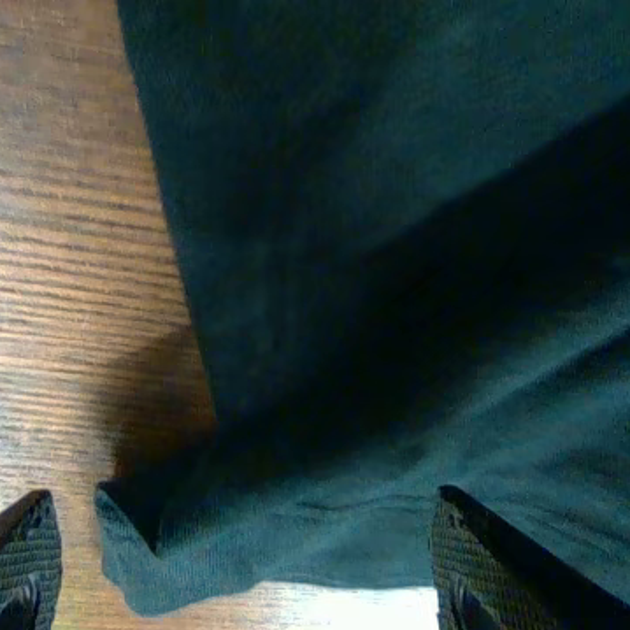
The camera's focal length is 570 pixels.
Calculate the tool-frame translation, excluding approach, that aligns the gripper with the black fabric @ (486, 183). (in m) Answer in a sentence.
Jog 0.035 meters right and 0.054 meters up.
find the forward offset of the black fabric @ (486, 183) from the fingertips along the gripper's pointing direction
(in m) Tell me briefly.
Something like 0.010 meters.
